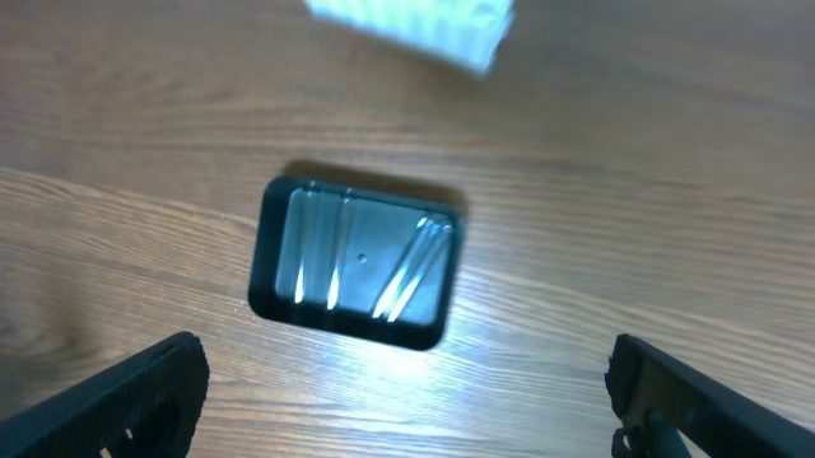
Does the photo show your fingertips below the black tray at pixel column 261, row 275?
Yes.
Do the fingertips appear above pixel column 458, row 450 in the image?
Yes.
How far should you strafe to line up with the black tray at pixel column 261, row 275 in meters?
It's 0.152 metres left.
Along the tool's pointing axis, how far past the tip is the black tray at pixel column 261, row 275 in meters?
It's 0.224 metres.
